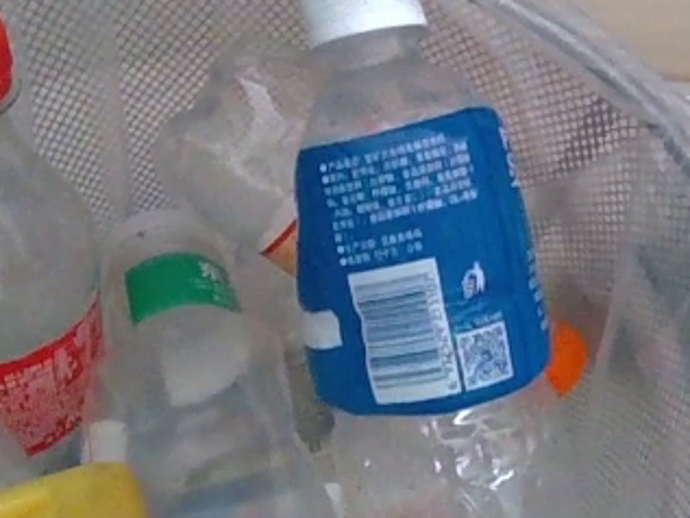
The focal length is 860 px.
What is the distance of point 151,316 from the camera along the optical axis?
251mm

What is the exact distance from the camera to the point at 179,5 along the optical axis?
0.882 feet

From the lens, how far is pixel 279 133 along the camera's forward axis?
0.935 feet

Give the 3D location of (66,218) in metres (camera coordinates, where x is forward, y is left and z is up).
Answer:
(0.241, 0.073, 0.011)

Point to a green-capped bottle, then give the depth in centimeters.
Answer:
(190, 323), 23.8 centimeters

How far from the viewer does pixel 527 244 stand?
21.0 cm

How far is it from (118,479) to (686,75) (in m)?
0.655

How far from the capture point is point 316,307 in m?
0.211

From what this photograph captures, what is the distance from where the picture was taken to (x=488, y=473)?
0.208 m

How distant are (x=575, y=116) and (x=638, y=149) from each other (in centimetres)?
2.5

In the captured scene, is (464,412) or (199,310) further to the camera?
(199,310)

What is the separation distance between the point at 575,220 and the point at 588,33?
61mm

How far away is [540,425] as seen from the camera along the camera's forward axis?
8.41 inches

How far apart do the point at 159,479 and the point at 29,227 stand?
2.86 inches

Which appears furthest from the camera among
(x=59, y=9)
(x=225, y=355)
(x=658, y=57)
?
(x=658, y=57)

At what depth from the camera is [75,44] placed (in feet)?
0.862

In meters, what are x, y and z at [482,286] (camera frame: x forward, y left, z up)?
(0.198, -0.032, -0.006)

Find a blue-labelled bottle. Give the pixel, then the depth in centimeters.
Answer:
[419,255], 19.5 centimeters

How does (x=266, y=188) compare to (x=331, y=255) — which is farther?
(x=266, y=188)
